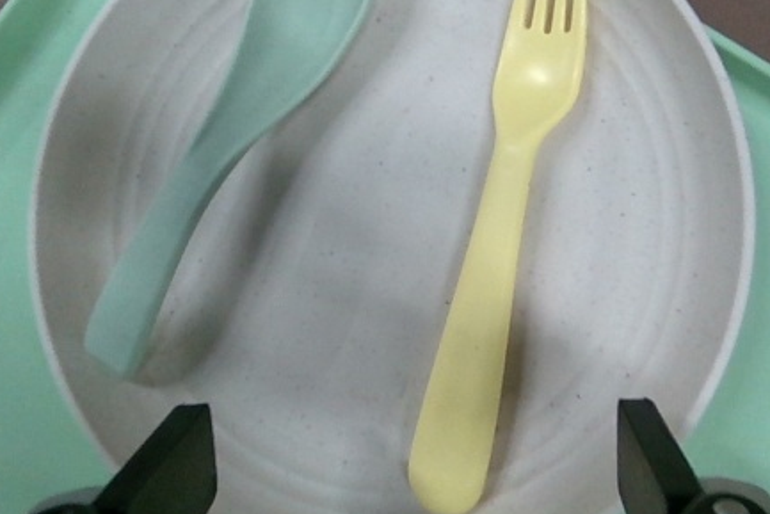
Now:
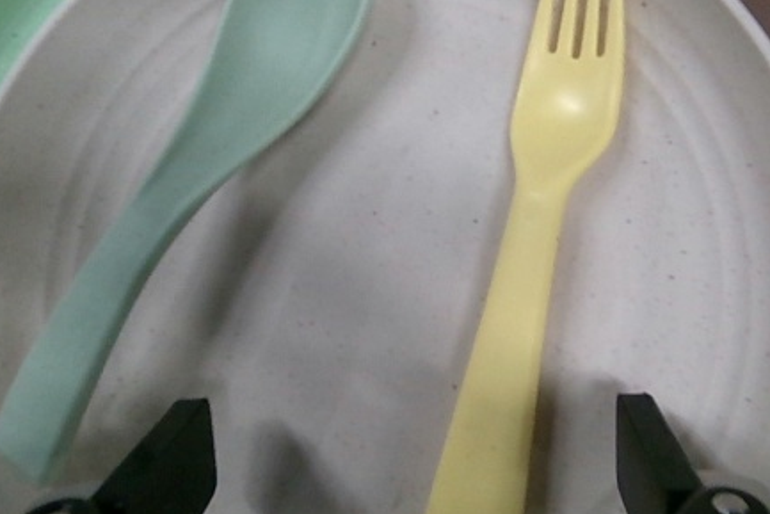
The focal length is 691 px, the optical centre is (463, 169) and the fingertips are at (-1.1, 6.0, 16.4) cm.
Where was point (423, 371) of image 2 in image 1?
[422, 290]
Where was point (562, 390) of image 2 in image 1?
[533, 304]
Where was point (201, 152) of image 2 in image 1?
[238, 114]
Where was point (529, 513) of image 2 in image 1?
[505, 398]
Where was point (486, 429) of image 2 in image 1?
[471, 334]
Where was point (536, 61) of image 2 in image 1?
[514, 35]
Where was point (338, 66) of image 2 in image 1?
[349, 42]
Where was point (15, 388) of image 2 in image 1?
[99, 304]
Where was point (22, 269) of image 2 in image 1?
[93, 211]
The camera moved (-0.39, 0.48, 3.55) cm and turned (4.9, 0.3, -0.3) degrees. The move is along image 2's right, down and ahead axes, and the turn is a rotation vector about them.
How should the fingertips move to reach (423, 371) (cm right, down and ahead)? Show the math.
Same point in image 1: (422, 290)
Lens distortion: small
Corrected for the turn = (422, 290) rotated by (-4.9, -0.3, 0.3) degrees = (417, 352)
Parallax in y = 352 − 371 = -19 px
Pixels from centre = 352 − 169 = 183 px
Depth = (focal length × move down − pixels from centre × move ahead) / parallax = (691 × 0.48 − 183 × 3.55) / (-19) = (331.68 − 649.65) / (-19) = -317.97 / (-19) = 16.7 cm
Right of the camera = (x − centre x) × depth / focal length = (423 − 463) × 16.7 / 691 = -1.0 cm
Down from the camera = (y − centre y) × depth / focal length = (371 − 169) × 16.7 / 691 = 4.9 cm
Offset = (right, down, depth) − fingertips = (-1.0, 4.9, 16.7) − (-1.1, 6.0, 16.4) = (0.1, -1.1, 0.3) cm
If I closed now, would that point be between the fingertips? maybe
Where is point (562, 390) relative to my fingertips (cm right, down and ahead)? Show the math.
Same point in image 1: (533, 304)
Lens distortion: small
Corrected for the turn = (533, 304) rotated by (-4.9, -0.3, 0.3) degrees = (530, 367)
Parallax in x = 530 − 562 = -32 px
Pixels from centre = 530 − 463 = 67 px
Depth = (focal length × move right − pixels from centre × move ahead) / parallax = (691 × (-0.39) − 67 × 3.55) / (-32) = (-269.49 − 237.85) / (-32) = -507.34 / (-32) = 15.9 cm
Right of the camera = (x − centre x) × depth / focal length = (562 − 463) × 15.9 / 691 = 2.3 cm
Down from the camera = (y − centre y) × depth / focal length = (390 − 169) × 15.9 / 691 = 5.1 cm
Offset = (right, down, depth) − fingertips = (2.3, 5.1, 15.9) − (-1.1, 6.0, 16.4) = (3.4, -0.9, -0.5) cm
If I closed now, would that point be between the fingertips? maybe
